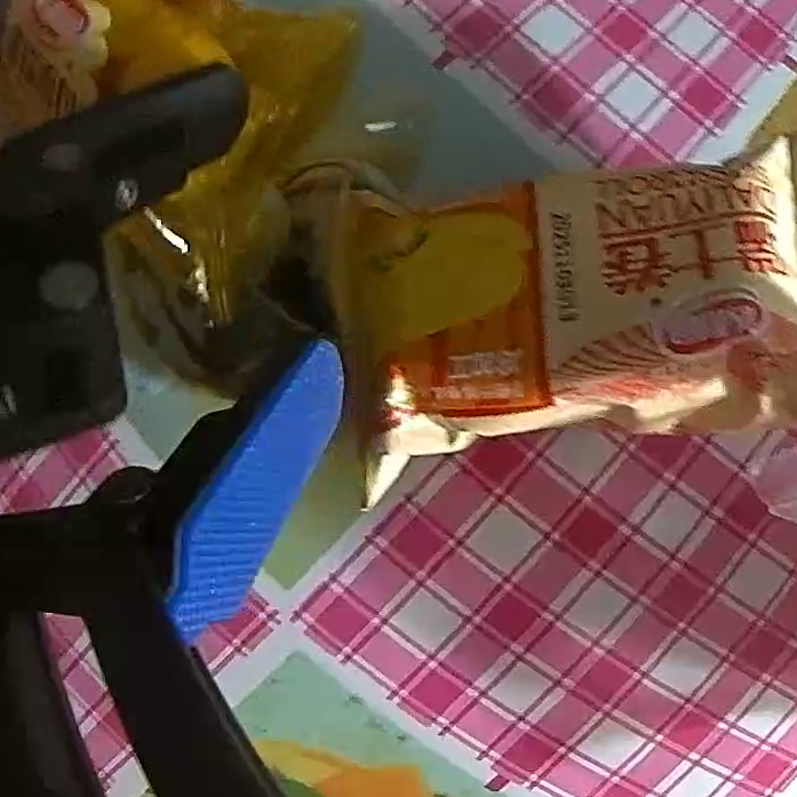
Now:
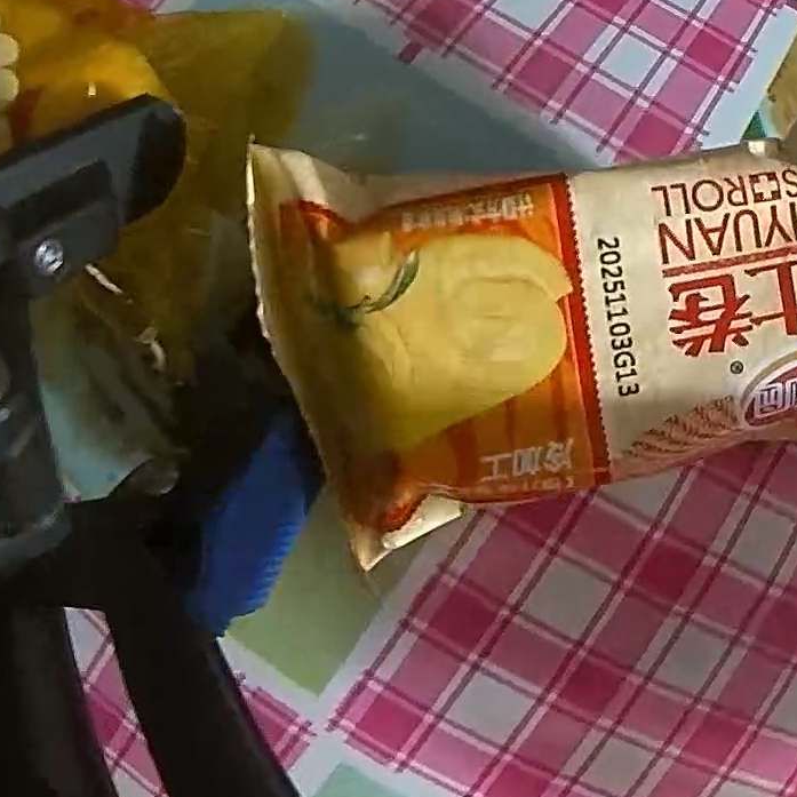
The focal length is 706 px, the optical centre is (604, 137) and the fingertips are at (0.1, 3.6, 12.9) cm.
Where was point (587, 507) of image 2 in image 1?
[532, 467]
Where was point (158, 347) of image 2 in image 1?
[203, 283]
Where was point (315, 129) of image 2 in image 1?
[355, 116]
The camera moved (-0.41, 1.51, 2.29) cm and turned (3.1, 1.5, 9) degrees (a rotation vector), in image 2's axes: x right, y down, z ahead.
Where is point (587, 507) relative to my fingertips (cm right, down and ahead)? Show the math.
In image 1: (532, 467)
Lens distortion: large, but it mostly cancels out here
Corrected for the turn = (532, 467) rotated by (-3.1, -1.5, -9) degrees = (568, 524)
Shift in x = 568 − 587 = -19 px
Pixels from centre = 568 − 604 = -36 px
Depth = (focal length × move right − pixels from centre × move ahead) ÷ shift = (706 × (-0.41) − (-36) × 2.29) ÷ (-19) = (-289.46 − (-82.44)) ÷ (-19) = -207.02 ÷ (-19) = 10.9 cm
Right of the camera ≈ -0.3 cm
Down from the camera ≈ 6.3 cm
Offset = (right, down, depth) − fingertips = (-0.3, 6.3, 10.9) − (0.1, 3.6, 12.9) = (-0.4, 2.7, -2.0) cm
Between the fingers? no
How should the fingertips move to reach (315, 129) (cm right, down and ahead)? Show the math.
In image 1: (355, 116)
Lens distortion: large, but it mostly cancels out here
Corrected for the turn = (355, 116) rotated by (-3.1, -1.5, -9) degrees = (337, 195)
Shift in y = 195 − 129 = 66 px
Pixels from centre = 195 − 137 = 58 px
Depth = (focal length × move down − pixels from centre × move ahead) ÷ shift = (706 × 1.51 − 58 × 2.29) ÷ 66 = (1066.06 − 132.82) ÷ 66 = 933.24 ÷ 66 = 14.1 cm
Right of the camera ≈ -6.2 cm
Down from the camera ≈ -0.2 cm
Offset = (right, down, depth) − fingertips = (-6.2, -0.2, 14.1) − (0.1, 3.6, 12.9) = (-6.3, -3.8, 1.2) cm
Between the fingers? no
